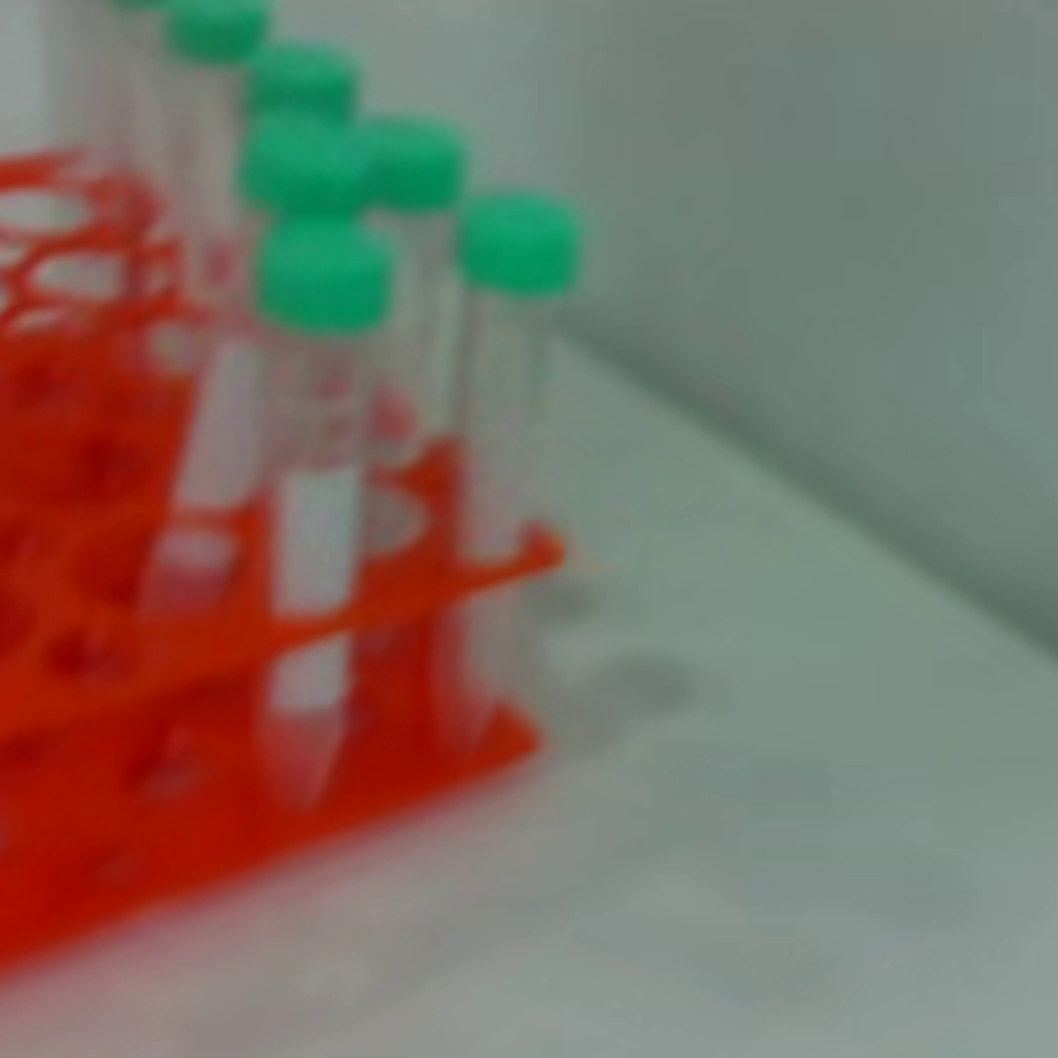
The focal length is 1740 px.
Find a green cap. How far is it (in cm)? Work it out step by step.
Pixel: (328, 273)
Edges: (261, 277), (391, 277)
Span in pixels = 391 - 261 = 130 px
Real span ≈ 2.0 cm
Distance = focal length × real span / span in pixels = 1740 × 2.0 / 130 = 26.8 cm
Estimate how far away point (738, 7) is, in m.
0.457
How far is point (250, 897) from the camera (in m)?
0.325
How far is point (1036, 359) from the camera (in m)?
0.425
